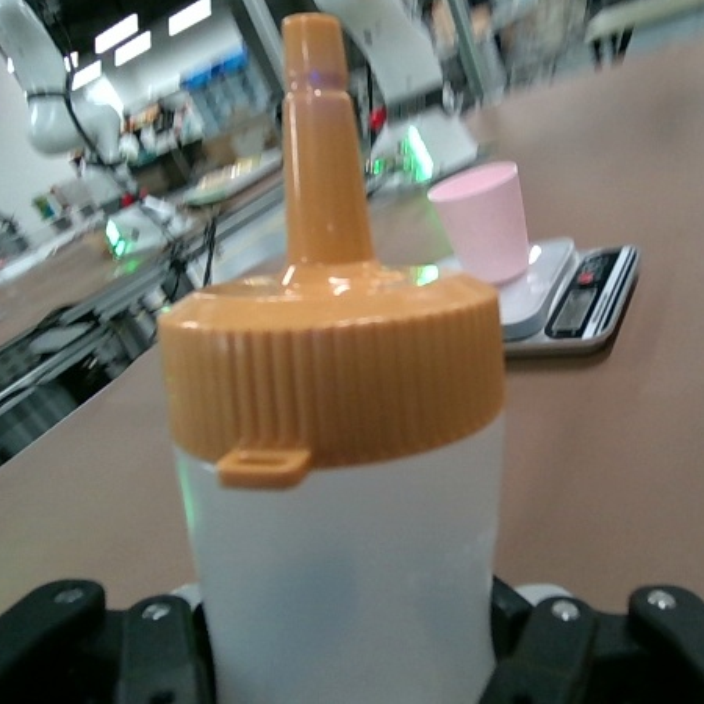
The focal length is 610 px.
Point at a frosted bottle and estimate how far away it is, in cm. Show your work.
Location: (343, 515)
Endpoints: (163, 359), (504, 359)
Size in pixels = 504 − 163 = 341 px
Physical size ≈ 5.0 cm
Distance from the camera = focal length × physical size ÷ size in pixels = 610 × 5.0 ÷ 341 = 8.9 cm
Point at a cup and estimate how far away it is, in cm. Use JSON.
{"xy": [487, 221], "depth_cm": 47.3}
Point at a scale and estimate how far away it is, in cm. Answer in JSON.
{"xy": [584, 301], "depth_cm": 46.8}
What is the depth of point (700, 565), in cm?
26.6
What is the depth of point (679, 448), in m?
0.33
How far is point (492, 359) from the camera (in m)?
0.09
